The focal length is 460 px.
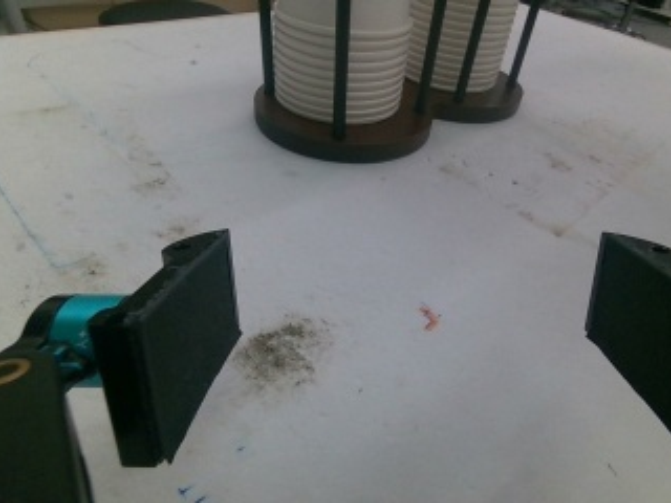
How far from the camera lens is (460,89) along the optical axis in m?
0.288

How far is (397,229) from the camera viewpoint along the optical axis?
20.5 cm

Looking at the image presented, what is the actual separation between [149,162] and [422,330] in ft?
0.518

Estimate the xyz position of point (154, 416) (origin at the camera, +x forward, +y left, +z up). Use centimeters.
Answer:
(6.9, 2.7, -2.4)

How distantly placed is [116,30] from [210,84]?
131mm

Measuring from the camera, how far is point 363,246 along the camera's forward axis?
0.194 metres

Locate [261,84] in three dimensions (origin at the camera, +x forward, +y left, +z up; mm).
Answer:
(315, 50, 114)

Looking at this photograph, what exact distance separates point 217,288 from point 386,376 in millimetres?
74

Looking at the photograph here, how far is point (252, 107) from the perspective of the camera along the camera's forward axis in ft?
0.951

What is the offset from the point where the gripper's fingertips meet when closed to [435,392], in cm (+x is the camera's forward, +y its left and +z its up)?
(3.0, -1.3, -3.7)

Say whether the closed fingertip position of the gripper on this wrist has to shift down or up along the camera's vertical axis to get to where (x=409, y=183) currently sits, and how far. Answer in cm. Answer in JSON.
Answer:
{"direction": "up", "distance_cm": 4.3}

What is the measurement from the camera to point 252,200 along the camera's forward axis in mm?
213

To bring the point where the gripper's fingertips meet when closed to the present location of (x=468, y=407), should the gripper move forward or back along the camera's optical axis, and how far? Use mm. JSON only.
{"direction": "forward", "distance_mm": 26}

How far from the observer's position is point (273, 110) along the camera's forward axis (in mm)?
262

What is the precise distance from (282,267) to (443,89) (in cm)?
19.4

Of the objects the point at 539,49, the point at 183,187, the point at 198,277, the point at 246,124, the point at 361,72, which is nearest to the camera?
the point at 198,277

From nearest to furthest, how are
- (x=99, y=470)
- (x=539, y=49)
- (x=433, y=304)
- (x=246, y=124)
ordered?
(x=99, y=470), (x=433, y=304), (x=246, y=124), (x=539, y=49)

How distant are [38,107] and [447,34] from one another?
24.2 cm

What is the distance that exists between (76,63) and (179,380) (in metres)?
0.317

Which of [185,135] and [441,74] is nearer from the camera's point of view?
[185,135]

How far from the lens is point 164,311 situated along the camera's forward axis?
0.240 feet

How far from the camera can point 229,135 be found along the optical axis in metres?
0.259

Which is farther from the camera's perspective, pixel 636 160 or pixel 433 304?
pixel 636 160

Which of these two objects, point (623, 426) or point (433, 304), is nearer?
point (623, 426)

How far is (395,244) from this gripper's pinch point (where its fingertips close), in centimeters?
8.5

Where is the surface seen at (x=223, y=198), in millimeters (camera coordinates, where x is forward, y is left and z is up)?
(212, 51, 24)

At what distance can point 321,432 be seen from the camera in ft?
0.426
